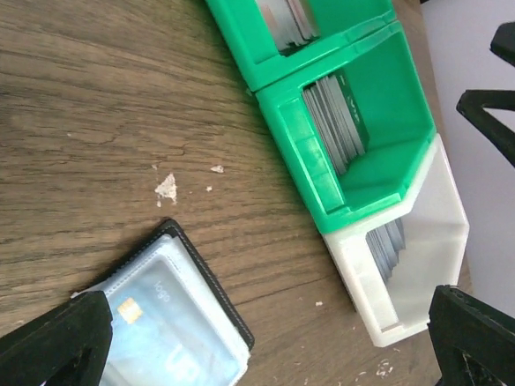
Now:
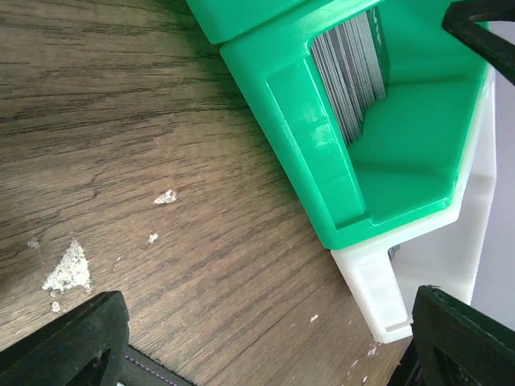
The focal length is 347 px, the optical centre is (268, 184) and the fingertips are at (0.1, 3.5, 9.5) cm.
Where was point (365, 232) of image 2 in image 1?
[346, 217]
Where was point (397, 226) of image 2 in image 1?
[367, 214]
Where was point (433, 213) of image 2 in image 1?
[391, 205]
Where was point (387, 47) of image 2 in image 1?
[366, 126]
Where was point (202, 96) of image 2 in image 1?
[240, 121]
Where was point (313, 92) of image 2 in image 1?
[303, 115]
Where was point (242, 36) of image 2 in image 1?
[267, 86]
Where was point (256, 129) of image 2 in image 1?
[271, 148]
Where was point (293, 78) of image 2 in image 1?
[293, 108]
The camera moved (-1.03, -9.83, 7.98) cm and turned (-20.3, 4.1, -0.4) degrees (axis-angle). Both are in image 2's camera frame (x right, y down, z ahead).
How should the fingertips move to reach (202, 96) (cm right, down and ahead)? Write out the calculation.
Same point in image 1: (240, 121)
Lens distortion: small
Without the rotation = (240, 121) rotated by (20.3, -4.1, 0.4) degrees = (210, -23)
Parallax in y = -23 − 96 = -119 px
Pixels from centre = -23 − 184 = -207 px
Depth = (focal length × move down − pixels from centre × move ahead) ÷ parallax = (347 × (-9.83) − (-207) × 7.98) ÷ (-119) = (-3411.01 − (-1651.86)) ÷ (-119) = -1759.15 ÷ (-119) = 14.8 cm
Right of the camera = (x − centre x) × depth ÷ focal length = (202 − 268) × 14.8 ÷ 347 = -2.8 cm
Down from the camera = (y − centre y) × depth ÷ focal length = (96 − 184) × 14.8 ÷ 347 = -3.8 cm
From the fingertips = (right, down, depth) − fingertips = (-2.8, -3.8, 14.8) − (0.1, 3.5, 9.5) = (-2.9, -7.3, 5.3) cm
Between the fingers? no
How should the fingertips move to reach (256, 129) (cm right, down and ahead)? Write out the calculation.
Same point in image 1: (271, 148)
Lens distortion: small
Without the rotation = (271, 148) rotated by (20.3, -4.1, 0.4) degrees = (246, 13)
Parallax in y = 13 − 129 = -116 px
Pixels from centre = 13 − 184 = -171 px
Depth = (focal length × move down − pixels from centre × move ahead) ÷ parallax = (347 × (-9.83) − (-171) × 7.98) ÷ (-116) = (-3411.01 − (-1364.58)) ÷ (-116) = -2046.43 ÷ (-116) = 17.6 cm
Right of the camera = (x − centre x) × depth ÷ focal length = (256 − 268) × 17.6 ÷ 347 = -0.6 cm
Down from the camera = (y − centre y) × depth ÷ focal length = (129 − 184) × 17.6 ÷ 347 = -2.8 cm
From the fingertips = (right, down, depth) − fingertips = (-0.6, -2.8, 17.6) − (0.1, 3.5, 9.5) = (-0.7, -6.3, 8.1) cm
Between the fingers? no
